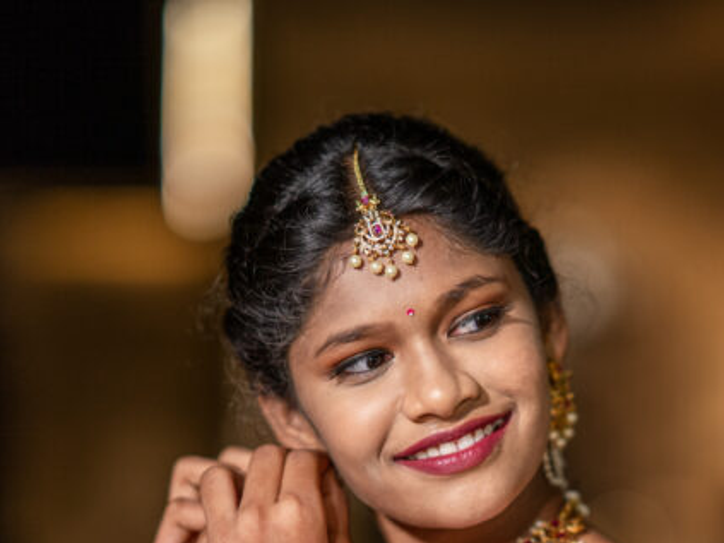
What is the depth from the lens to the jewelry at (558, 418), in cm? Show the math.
Edge pixels: (562, 365), (557, 488)
Real size across the view ≈ 6.4 cm
Size in the image = √((562 − 557)² + (488 − 365)²) = 123 px
Focal length ≈ 3100 px
Distance = focal length × real size ÷ size in the image = 3100 × 6.4 ÷ 123 = 161.3 cm
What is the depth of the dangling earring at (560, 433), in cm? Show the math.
Edge pixels: (563, 367), (557, 488)
Real size across the view ≈ 6.3 cm
Size in the image = √((563 − 557)² + (488 − 367)²) = 121 px
Distance = focal length × real size ÷ size in the image = 3100 × 6.3 ÷ 121 = 161.4 cm
